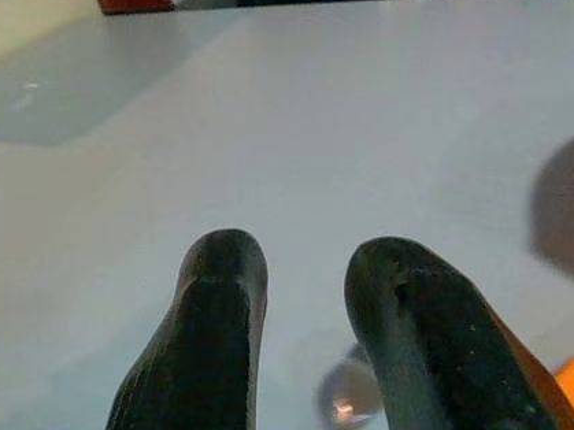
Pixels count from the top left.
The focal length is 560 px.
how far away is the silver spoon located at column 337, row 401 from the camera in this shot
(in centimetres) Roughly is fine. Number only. 21
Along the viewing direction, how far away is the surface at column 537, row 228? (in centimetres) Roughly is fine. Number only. 27
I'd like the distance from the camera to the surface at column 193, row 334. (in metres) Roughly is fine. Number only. 0.07
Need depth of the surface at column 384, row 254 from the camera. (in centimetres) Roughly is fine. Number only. 9
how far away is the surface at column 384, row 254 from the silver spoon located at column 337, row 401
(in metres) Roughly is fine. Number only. 0.13
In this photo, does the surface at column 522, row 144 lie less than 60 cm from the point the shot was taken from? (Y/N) Y
